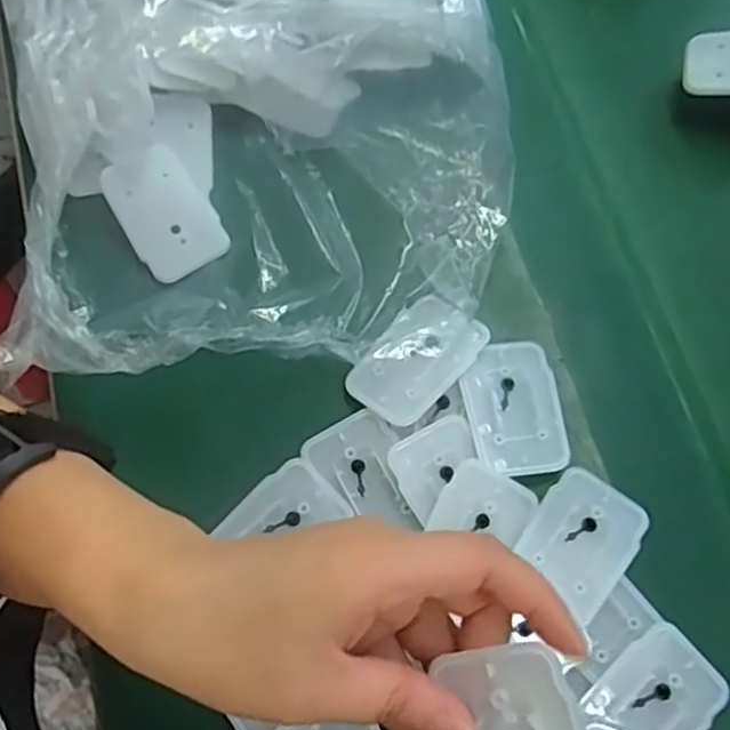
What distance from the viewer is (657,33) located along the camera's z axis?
0.454m

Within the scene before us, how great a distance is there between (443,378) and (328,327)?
60mm

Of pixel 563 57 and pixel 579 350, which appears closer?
pixel 579 350

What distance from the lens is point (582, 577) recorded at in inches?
12.74

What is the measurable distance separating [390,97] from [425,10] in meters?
0.047

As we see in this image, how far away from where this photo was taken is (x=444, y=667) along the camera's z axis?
237 millimetres

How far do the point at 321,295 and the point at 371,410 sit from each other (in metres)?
0.062

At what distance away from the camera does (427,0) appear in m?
0.402

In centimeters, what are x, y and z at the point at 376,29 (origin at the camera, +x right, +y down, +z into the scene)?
(0.6, -17.9, 40.9)

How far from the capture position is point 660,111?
44.0cm

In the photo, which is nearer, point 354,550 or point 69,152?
point 354,550

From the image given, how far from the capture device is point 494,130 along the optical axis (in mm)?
414

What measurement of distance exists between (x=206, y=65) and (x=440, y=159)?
13.3cm

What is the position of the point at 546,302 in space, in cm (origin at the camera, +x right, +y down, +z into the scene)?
(9.3, -3.2, 38.4)

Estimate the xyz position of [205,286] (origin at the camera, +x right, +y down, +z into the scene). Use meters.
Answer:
(-0.081, -0.040, 0.389)

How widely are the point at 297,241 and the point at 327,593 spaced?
22.4 cm

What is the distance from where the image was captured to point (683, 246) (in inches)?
16.13

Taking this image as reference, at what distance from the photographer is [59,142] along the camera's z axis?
394mm

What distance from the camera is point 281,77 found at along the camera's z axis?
41.6 cm

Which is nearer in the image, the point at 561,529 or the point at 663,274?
the point at 561,529

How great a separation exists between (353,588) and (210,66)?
0.304 metres

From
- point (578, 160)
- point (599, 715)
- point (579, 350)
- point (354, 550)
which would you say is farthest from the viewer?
point (578, 160)

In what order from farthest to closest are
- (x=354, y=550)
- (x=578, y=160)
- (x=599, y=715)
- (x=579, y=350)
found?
(x=578, y=160) → (x=579, y=350) → (x=599, y=715) → (x=354, y=550)
